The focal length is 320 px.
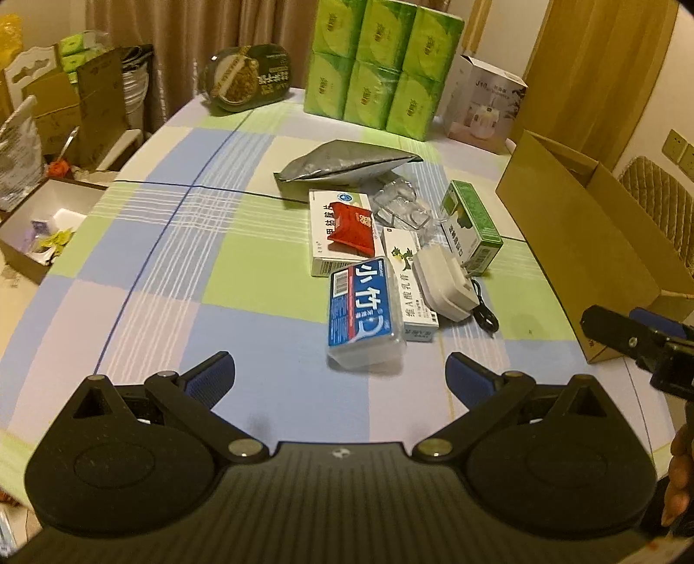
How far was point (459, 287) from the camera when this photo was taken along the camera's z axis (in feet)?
0.877

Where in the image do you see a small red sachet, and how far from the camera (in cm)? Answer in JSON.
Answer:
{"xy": [352, 226], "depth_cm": 30.5}

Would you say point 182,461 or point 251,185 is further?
point 251,185

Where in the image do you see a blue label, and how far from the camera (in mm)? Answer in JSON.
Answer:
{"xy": [363, 313], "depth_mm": 231}

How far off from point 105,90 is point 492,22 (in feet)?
4.421

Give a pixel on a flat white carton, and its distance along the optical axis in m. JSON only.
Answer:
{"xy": [321, 242], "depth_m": 0.307}

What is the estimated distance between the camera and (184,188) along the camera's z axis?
365 millimetres

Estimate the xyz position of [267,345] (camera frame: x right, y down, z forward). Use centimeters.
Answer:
(-5.9, 5.5, 25.2)

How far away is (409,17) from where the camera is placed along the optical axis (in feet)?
1.325

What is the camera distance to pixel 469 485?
48 millimetres

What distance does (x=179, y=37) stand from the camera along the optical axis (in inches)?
42.89

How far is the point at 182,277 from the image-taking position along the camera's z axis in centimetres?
27.9

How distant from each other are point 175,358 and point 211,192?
0.730 ft

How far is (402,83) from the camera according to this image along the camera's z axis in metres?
0.502

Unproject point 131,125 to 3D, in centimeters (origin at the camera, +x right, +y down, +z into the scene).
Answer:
(-96.9, -70.2, 115.0)

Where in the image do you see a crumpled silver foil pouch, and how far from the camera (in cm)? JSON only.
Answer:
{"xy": [342, 167], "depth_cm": 36.9}

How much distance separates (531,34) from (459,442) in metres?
0.942

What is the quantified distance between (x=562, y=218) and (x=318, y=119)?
456mm

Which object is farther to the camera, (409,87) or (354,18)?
(409,87)

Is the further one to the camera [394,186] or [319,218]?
[394,186]

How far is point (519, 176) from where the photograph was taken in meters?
0.437

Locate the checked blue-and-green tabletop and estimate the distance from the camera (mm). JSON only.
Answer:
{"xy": [173, 242], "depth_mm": 305}
